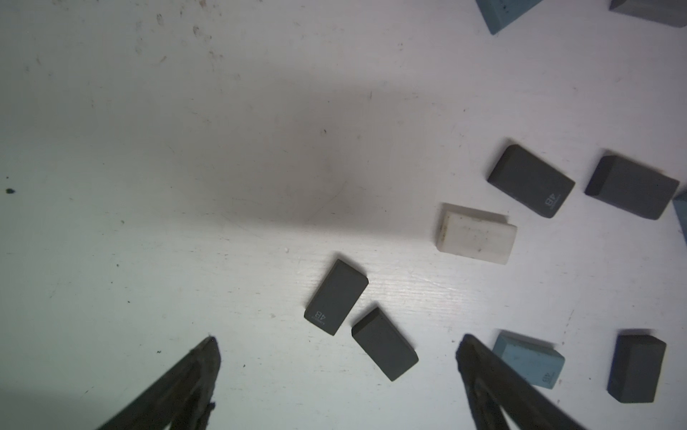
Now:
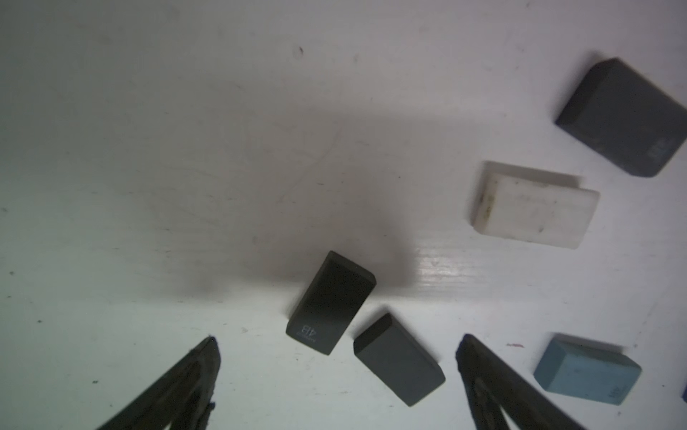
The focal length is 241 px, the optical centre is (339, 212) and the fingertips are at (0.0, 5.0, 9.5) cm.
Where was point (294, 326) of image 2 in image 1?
[310, 312]
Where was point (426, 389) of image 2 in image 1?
[404, 368]
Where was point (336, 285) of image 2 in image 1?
[340, 284]
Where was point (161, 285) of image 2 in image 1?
[218, 279]
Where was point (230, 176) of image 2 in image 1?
[273, 206]
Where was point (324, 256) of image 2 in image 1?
[333, 263]
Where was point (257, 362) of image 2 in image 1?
[279, 341]
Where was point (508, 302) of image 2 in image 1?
[464, 303]
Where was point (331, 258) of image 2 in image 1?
[338, 264]
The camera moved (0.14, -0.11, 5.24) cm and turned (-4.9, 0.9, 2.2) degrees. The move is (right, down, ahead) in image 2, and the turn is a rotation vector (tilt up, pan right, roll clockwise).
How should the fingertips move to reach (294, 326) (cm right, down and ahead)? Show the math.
Match in image 1: (310, 312)
Lens distortion: small
Corrected for the turn = (310, 312) rotated by (4.9, -0.9, -2.2) degrees = (310, 290)
Disparity in y = 290 − 326 = -36 px
Pixels from centre = 290 − 212 = 78 px
Depth = (focal length × move down − pixels from centre × move ahead) ÷ disparity = (241 × (-0.11) − 78 × 5.24) ÷ (-36) = (-26.51 − 408.72) ÷ (-36) = -435.23 ÷ (-36) = 12.1 cm
Right of the camera ≈ -2.3 cm
Down from the camera ≈ 5.4 cm
Offset = (right, down, depth) − fingertips = (-2.3, 5.4, 12.1) − (0.0, 5.0, 9.5) = (-2.3, 0.4, 2.6) cm
Between the fingers? no
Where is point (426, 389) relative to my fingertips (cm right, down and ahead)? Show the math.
Match in image 1: (404, 368)
Lens distortion: small
Corrected for the turn = (404, 368) rotated by (4.9, -0.9, -2.2) degrees = (402, 337)
Disparity in y = 337 − 389 = -52 px
Pixels from centre = 337 − 212 = 125 px
Depth = (focal length × move down − pixels from centre × move ahead) ÷ disparity = (241 × (-0.11) − 125 × 5.24) ÷ (-52) = (-26.51 − 655) ÷ (-52) = -681.51 ÷ (-52) = 13.1 cm
Right of the camera ≈ 4.7 cm
Down from the camera ≈ 9.0 cm
Offset = (right, down, depth) − fingertips = (4.7, 9.0, 13.1) − (0.0, 5.0, 9.5) = (4.7, 4.0, 3.6) cm
Between the fingers? no
